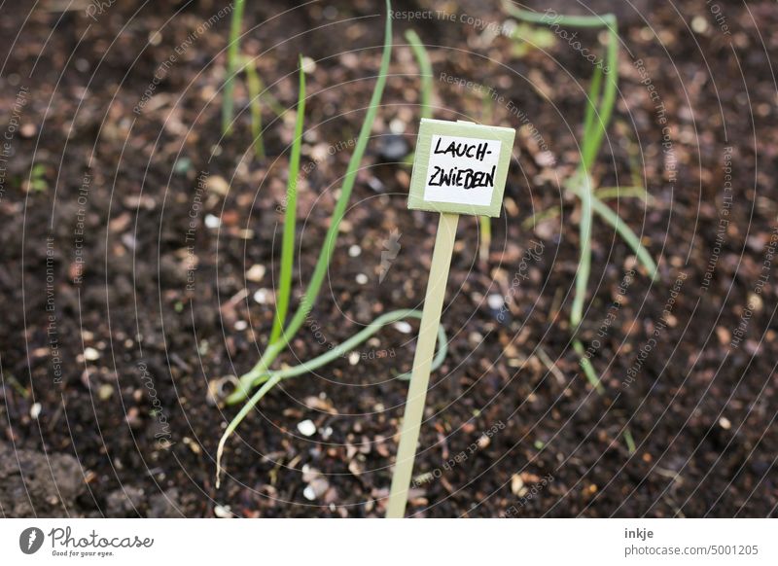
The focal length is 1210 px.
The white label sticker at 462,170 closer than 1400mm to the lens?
yes

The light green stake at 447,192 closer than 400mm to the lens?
no

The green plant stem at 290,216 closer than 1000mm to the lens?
yes

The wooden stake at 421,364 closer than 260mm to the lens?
no

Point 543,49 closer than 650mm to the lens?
no

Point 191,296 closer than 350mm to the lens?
no

